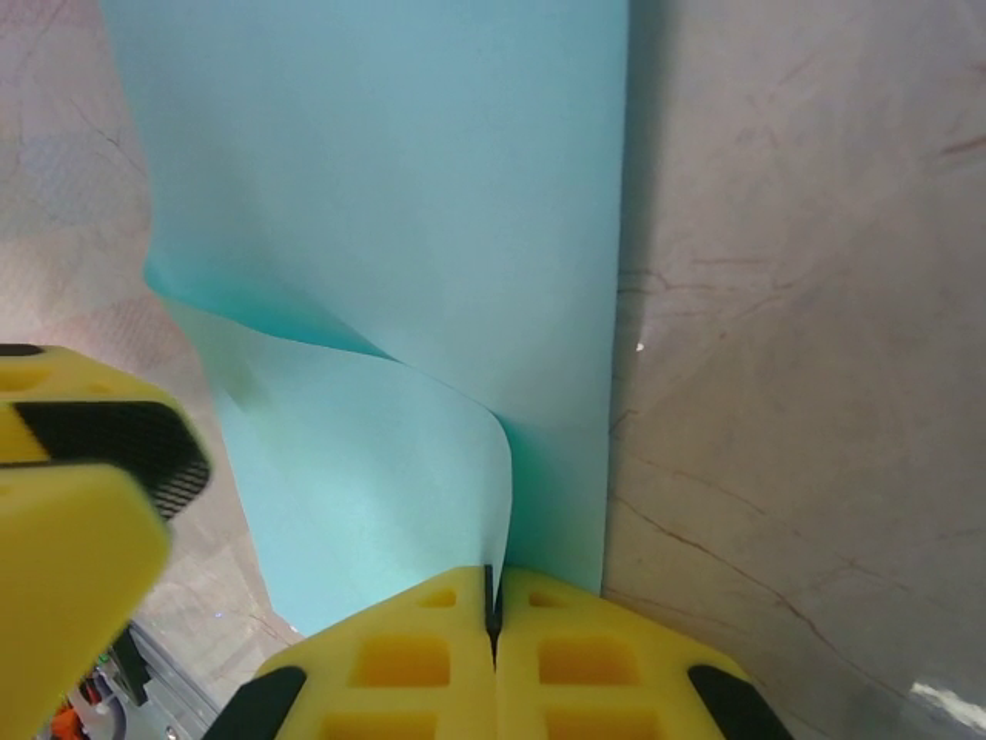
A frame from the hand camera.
Query: What forward advance puts the fingertips level with the teal paper at [385, 176], in centimetres? Roughly is fine. Format: JSON
Result: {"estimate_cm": 1}
Query: To aim the TCP right at the teal paper at [385, 176], is that up or down in the image? Format: JSON
Result: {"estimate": "up"}
Query: left shift needed to align gripper with the teal paper at [385, 176]? Format: JSON
Result: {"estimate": true}
